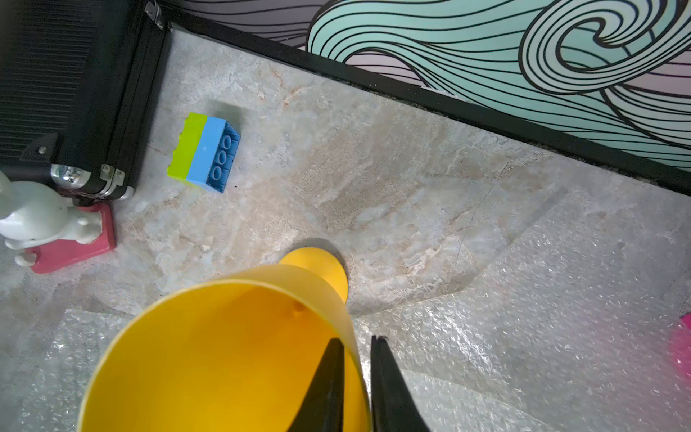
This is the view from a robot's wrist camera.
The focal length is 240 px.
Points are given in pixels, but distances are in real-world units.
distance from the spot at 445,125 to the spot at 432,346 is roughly 21.9 cm
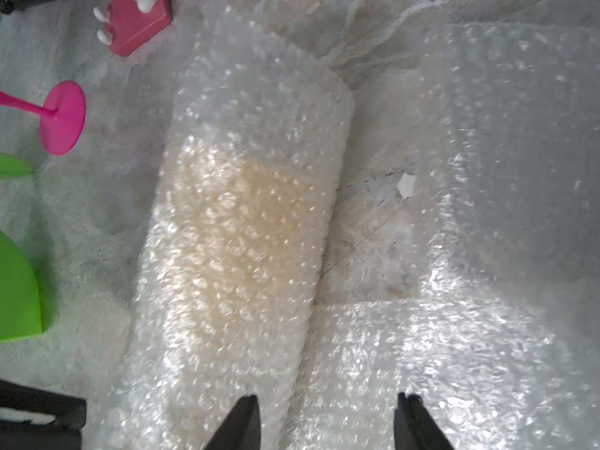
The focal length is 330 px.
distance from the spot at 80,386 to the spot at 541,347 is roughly 36.4 cm
